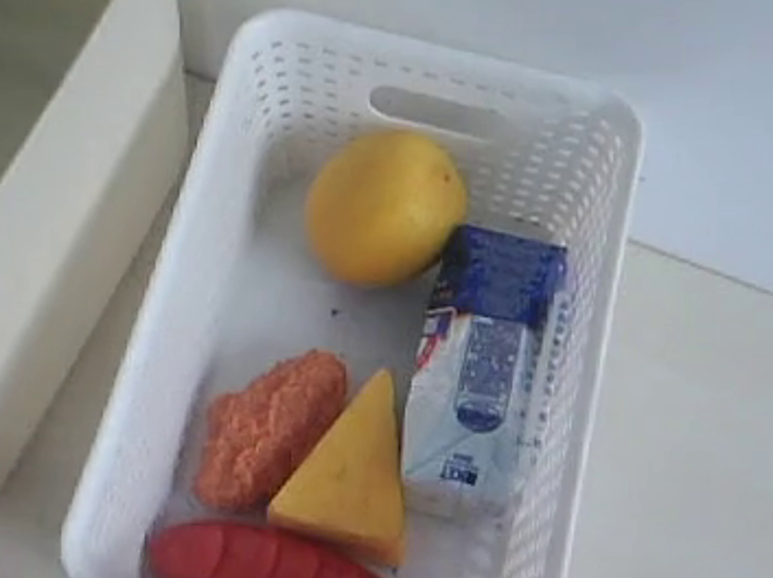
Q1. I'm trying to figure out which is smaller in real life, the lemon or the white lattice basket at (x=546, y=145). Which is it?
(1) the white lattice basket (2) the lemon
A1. 2

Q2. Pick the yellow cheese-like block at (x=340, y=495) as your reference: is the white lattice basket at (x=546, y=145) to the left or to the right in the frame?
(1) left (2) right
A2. 2

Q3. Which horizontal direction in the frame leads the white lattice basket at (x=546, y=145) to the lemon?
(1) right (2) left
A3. 2

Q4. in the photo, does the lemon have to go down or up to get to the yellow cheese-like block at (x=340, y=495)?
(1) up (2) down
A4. 2

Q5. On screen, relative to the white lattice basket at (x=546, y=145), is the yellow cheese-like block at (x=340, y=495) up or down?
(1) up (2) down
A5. 2

